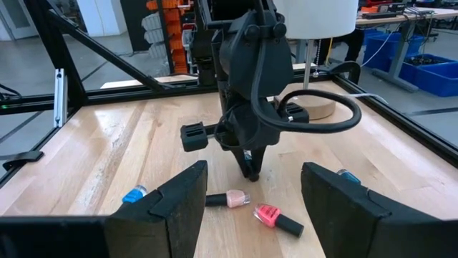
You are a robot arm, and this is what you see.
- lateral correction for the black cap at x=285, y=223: right
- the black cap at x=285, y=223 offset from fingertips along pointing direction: 4.8 inches
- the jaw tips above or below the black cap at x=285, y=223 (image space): above
